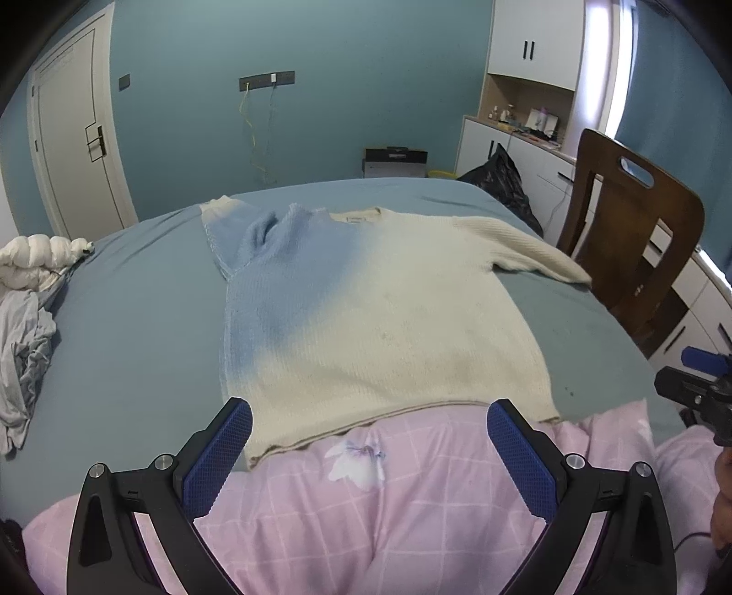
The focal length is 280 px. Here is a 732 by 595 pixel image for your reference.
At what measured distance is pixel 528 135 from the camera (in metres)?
1.23

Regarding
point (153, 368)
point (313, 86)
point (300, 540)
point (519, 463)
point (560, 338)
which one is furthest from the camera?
point (313, 86)

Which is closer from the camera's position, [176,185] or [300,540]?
[300,540]

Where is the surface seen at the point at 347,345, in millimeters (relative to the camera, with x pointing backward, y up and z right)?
(-449, -48, -39)

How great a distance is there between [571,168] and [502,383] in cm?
124.0

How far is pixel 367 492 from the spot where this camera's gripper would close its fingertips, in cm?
16.7

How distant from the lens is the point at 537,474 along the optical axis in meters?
0.07

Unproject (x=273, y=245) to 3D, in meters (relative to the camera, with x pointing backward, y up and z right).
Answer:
(-0.596, 0.160, -0.225)

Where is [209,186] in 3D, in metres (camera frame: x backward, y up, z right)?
(-1.440, 0.827, -1.043)

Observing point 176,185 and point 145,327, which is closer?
point 145,327

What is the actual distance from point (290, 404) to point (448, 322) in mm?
304

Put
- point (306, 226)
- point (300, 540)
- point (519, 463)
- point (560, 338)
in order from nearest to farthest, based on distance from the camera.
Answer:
1. point (519, 463)
2. point (300, 540)
3. point (560, 338)
4. point (306, 226)

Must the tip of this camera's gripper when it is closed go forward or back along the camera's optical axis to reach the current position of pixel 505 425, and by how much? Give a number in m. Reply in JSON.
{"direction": "back", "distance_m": 0.039}

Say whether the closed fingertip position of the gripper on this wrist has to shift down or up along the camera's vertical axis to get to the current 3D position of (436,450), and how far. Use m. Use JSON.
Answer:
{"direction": "down", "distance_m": 0.099}

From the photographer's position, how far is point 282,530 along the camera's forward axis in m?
0.20

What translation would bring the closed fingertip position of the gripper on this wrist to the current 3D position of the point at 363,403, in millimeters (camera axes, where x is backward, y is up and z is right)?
(-238, -86, -12)

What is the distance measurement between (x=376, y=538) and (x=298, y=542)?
0.245ft

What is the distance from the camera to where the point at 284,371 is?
1.305ft

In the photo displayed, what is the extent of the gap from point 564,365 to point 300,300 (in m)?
0.52

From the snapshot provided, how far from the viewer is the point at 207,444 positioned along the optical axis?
2.81 inches

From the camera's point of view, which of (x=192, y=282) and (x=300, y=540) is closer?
(x=300, y=540)

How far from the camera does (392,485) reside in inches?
9.06

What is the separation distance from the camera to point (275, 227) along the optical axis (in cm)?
64.5

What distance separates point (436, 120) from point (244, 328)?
1874 mm

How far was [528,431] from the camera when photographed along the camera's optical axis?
0.08 metres

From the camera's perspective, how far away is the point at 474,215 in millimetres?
813

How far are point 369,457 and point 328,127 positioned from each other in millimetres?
1780
